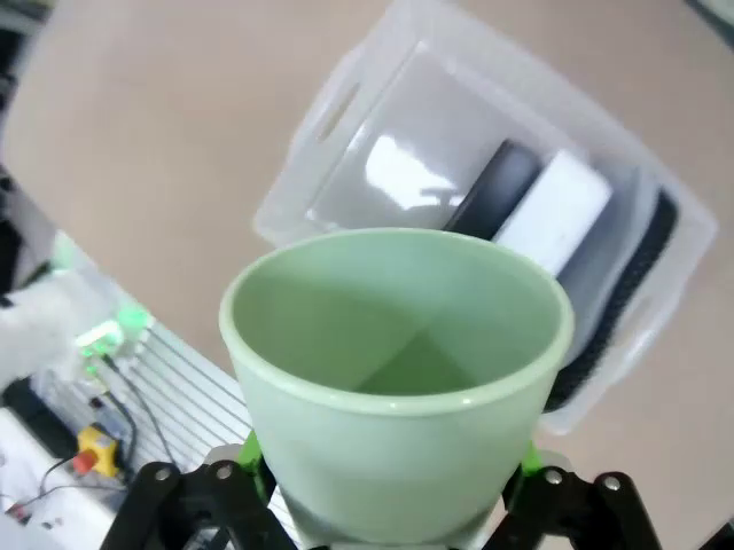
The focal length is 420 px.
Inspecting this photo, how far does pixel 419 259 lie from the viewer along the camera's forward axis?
118mm

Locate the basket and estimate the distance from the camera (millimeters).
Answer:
(345,109), 341 millimeters

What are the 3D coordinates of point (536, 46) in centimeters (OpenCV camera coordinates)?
(14.3, -19.7, 28.1)

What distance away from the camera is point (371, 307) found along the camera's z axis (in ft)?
0.410

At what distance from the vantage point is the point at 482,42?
0.961 feet

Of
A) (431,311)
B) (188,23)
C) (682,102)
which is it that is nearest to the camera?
(431,311)

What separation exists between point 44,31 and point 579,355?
80.7cm

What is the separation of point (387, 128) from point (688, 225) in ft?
0.901

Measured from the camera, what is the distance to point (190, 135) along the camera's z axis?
0.391 meters

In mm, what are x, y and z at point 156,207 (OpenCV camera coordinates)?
(-227, -89, 423)

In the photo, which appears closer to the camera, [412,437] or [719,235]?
[412,437]

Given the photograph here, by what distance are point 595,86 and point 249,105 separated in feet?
1.019

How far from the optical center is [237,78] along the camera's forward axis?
362mm

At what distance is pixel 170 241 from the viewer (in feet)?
1.400

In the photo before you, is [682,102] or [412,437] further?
[682,102]

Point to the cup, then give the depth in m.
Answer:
[396, 379], 0.134 m

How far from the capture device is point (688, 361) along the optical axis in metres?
0.298

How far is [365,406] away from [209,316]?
0.403 m

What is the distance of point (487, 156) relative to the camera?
31.4cm
